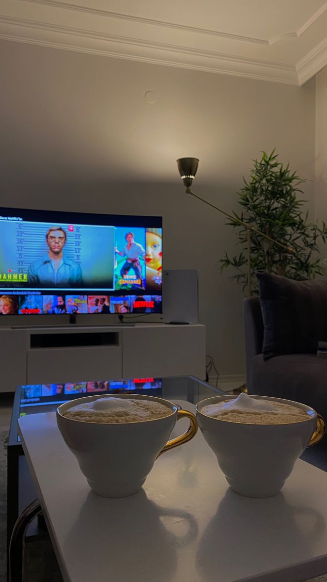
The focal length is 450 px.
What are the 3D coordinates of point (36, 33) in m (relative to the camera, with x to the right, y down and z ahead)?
(-0.93, -1.89, 3.28)

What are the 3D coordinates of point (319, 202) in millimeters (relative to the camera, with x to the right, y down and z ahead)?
(1381, -778, 3965)

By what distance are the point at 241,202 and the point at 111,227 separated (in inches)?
43.4

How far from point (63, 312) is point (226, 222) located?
1.57 metres

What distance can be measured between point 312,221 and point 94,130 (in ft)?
6.71

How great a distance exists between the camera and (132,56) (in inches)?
139

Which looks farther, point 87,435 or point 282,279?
point 282,279

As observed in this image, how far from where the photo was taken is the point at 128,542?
1.45ft

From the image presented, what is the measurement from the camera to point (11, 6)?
3061 millimetres

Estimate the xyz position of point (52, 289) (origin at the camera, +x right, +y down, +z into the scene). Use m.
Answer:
(-0.77, -0.01, 3.09)

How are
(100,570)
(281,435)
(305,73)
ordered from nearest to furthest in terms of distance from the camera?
(100,570)
(281,435)
(305,73)

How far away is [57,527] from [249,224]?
3465 mm

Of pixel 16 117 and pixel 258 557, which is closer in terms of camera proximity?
pixel 258 557

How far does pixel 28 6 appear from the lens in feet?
10.1

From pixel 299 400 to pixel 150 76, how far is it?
2918 mm

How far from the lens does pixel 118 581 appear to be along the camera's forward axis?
1.26 ft

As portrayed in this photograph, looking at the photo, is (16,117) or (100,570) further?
(16,117)

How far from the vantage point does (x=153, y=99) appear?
3.61 m

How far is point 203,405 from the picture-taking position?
1.94 ft

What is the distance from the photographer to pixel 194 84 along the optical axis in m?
3.72

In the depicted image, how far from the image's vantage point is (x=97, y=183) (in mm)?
3486

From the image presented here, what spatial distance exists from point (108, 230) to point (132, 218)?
0.19 metres

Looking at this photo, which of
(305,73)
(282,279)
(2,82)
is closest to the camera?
(282,279)
